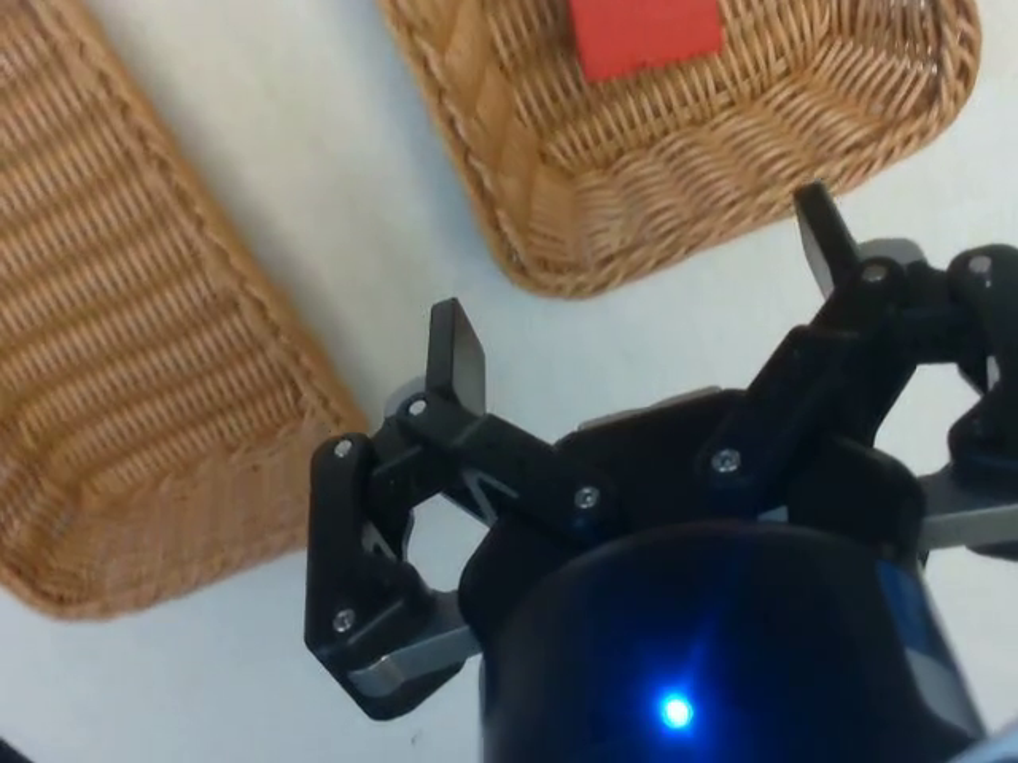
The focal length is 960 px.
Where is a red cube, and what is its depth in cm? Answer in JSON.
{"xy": [624, 35], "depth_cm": 32.9}
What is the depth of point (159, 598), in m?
0.47
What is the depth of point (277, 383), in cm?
47.2
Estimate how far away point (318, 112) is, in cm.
40.8
